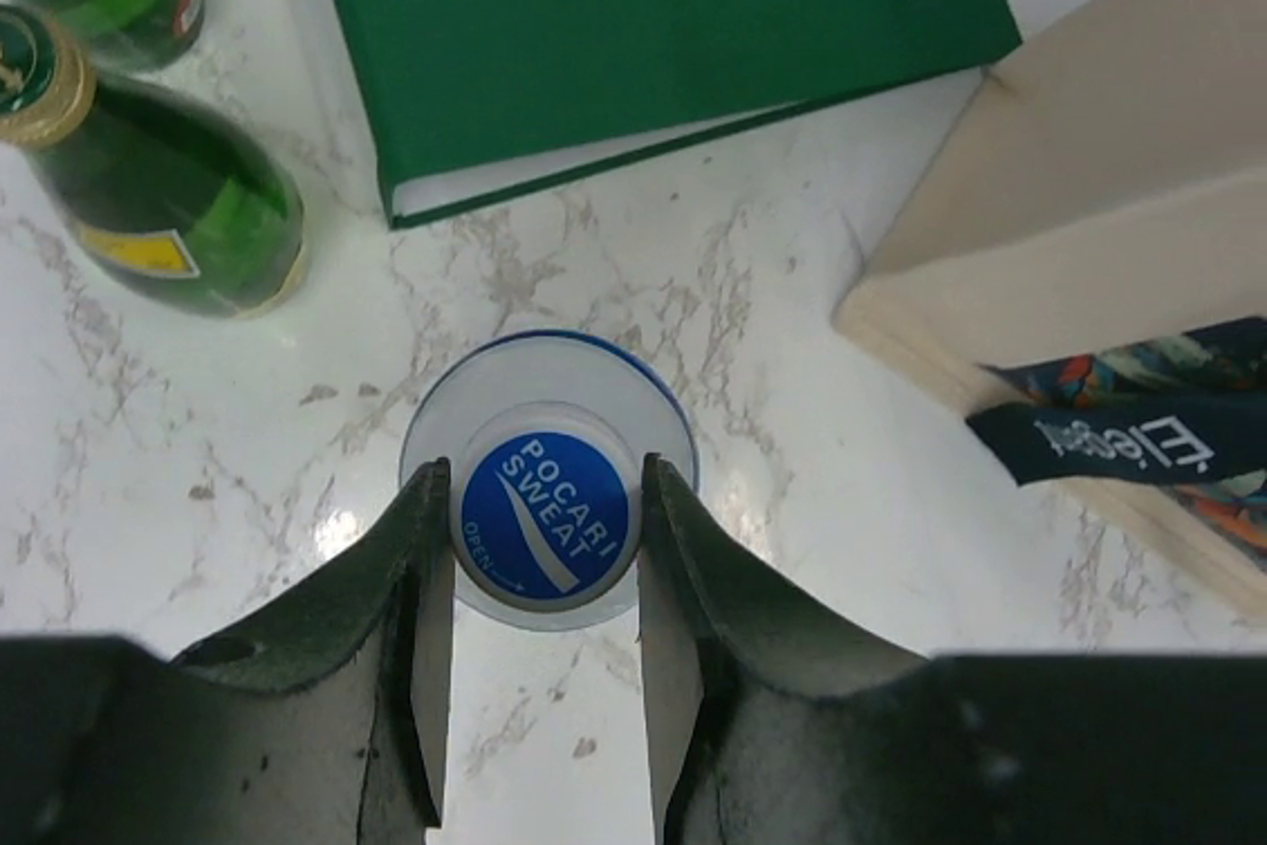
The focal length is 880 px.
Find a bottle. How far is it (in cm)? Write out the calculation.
Pixel: (162, 191)
Edges: (70, 231), (163, 91)
Apparent span = sqrt((163 - 70)^2 + (231 - 91)^2) = 168 px
Physical span ≈ 4.7 cm
Depth = focal length * physical span / apparent span = 880 * 4.7 / 168 = 24.6 cm
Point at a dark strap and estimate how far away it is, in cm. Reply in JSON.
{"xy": [1164, 438], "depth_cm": 27.8}
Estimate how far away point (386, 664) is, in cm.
8.5
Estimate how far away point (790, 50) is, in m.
0.353
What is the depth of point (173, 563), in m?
0.356
